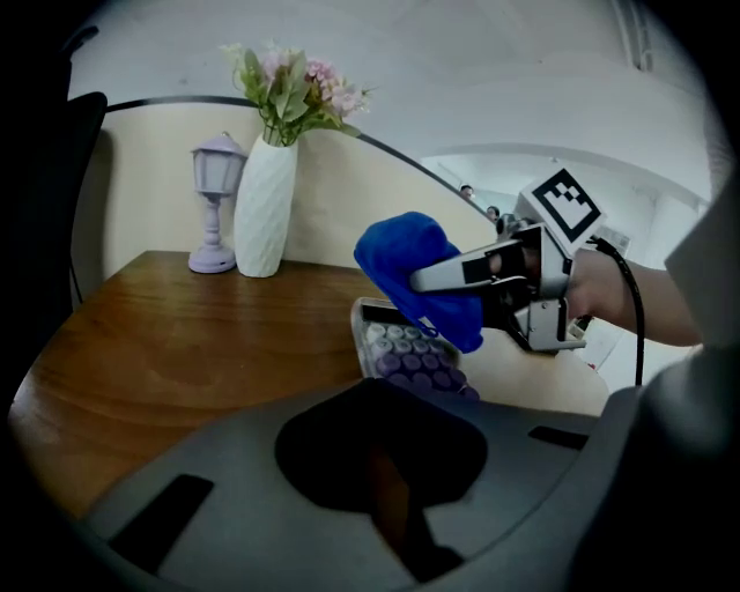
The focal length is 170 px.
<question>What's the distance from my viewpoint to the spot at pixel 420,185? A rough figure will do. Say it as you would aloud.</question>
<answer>Thirty-six centimetres</answer>
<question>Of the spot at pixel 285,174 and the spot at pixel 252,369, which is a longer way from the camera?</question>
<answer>The spot at pixel 285,174</answer>
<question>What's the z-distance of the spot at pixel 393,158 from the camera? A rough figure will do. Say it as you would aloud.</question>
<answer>Thirty-one centimetres</answer>
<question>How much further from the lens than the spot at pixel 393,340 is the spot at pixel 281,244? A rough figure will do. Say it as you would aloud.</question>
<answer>Seven centimetres</answer>
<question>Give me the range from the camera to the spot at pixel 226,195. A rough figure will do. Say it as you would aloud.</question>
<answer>Eighteen centimetres</answer>
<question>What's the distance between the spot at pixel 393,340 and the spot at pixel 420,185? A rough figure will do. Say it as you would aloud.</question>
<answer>Thirty-seven centimetres</answer>
